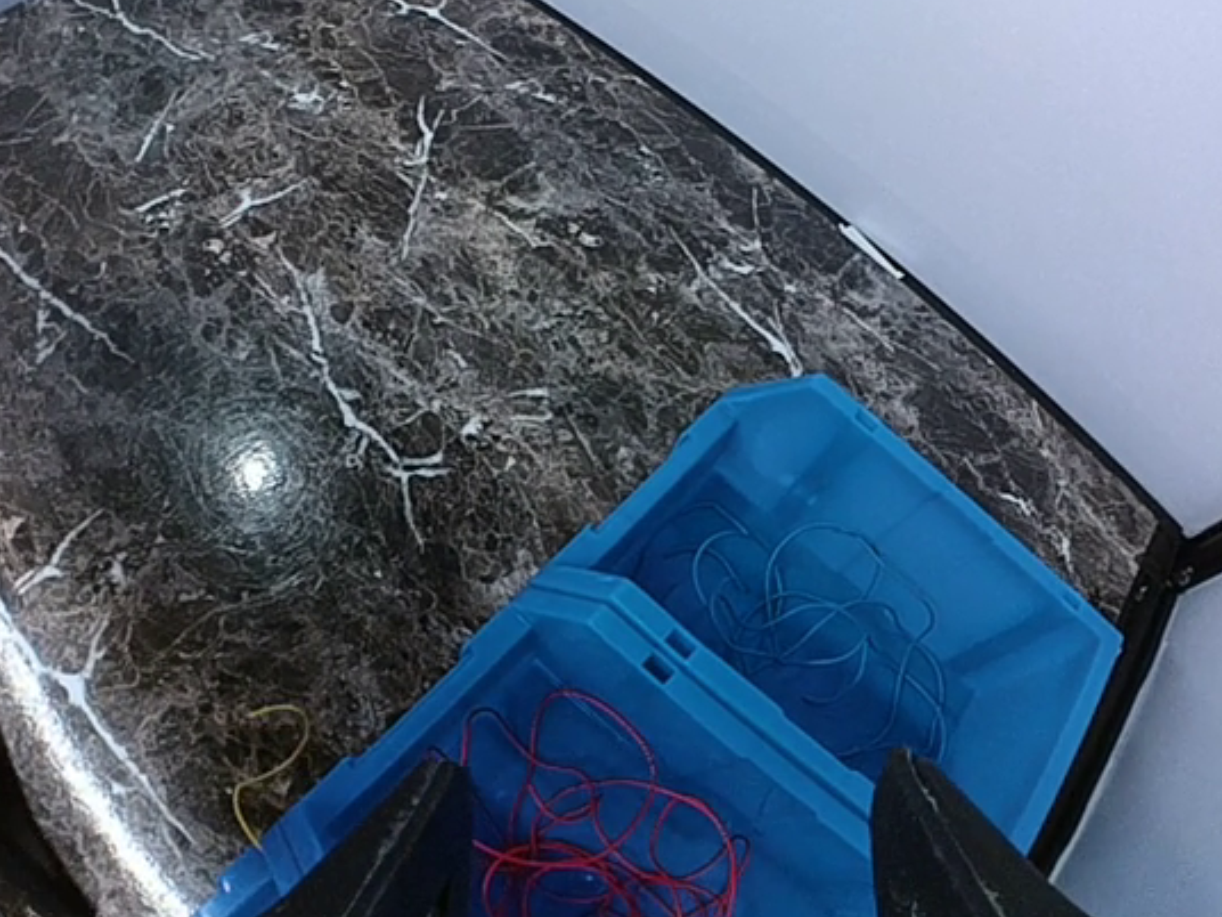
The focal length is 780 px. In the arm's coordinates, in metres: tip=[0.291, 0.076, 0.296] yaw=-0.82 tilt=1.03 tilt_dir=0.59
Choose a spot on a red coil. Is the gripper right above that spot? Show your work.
Red coil: at (641, 902)
Spot straight below the gripper: (521, 826)
Offset right in the image ≈ 0.058 m
Offset up in the image ≈ -0.036 m
Image right, in the arm's axes = (cos(yaw), sin(yaw)) = (cos(-0.82), sin(-0.82)) = (0.682, -0.731)
Image up, in the arm's axes = (-sin(yaw), cos(yaw)) = (0.731, 0.682)
Move = offset right · image right + offset up · image up = 0.058 · (0.682, -0.731) + (-0.036) · (0.731, 0.682) = (0.013, -0.067) m
New position = tip + move = (0.291, 0.076) + (0.013, -0.067) = (0.304, 0.009) m
Distance to move = √(0.013² + (-0.067)²) = 0.068 m
Lined up (within 0.02 m)? 0.068 ≥ 0.02, so no
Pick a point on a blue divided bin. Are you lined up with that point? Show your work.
Blue divided bin: at (794, 532)
Spot straight below the gripper: (521, 826)
Offset right in the image ≈ 0.137 m
Offset up in the image ≈ 0.158 m
Image right, in the arm's axes = (cos(yaw), sin(yaw)) = (cos(-0.82), sin(-0.82)) = (0.682, -0.731)
Image up, in the arm's axes = (-sin(yaw), cos(yaw)) = (0.731, 0.682)
Move = offset right · image right + offset up · image up = 0.137 · (0.682, -0.731) + 0.158 · (0.731, 0.682) = (0.209, 0.008) m
New position = tip + move = (0.291, 0.076) + (0.209, 0.008) = (0.500, 0.084) m
Distance to move = √(0.209² + 0.008²) = 0.209 m
Lined up (within 0.02 m)? 0.209 ≥ 0.02, so no
